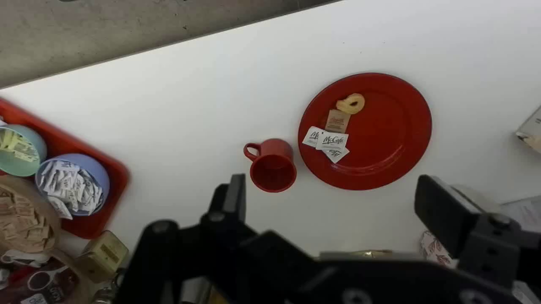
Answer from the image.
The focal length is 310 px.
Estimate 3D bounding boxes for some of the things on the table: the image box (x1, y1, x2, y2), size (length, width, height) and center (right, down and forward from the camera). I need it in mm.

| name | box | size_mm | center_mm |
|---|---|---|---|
| red plate | [298, 73, 432, 190] | [250, 247, 16] | [187, -34, 629] |

